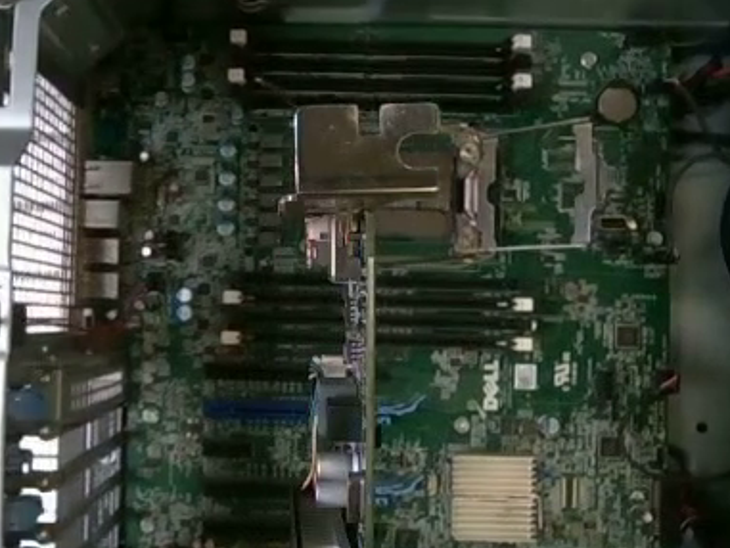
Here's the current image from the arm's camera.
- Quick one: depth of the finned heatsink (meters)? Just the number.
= 0.396
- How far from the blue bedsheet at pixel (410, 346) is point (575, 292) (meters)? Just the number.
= not in frame
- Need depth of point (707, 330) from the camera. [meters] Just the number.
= 0.416
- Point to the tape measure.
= not in the image
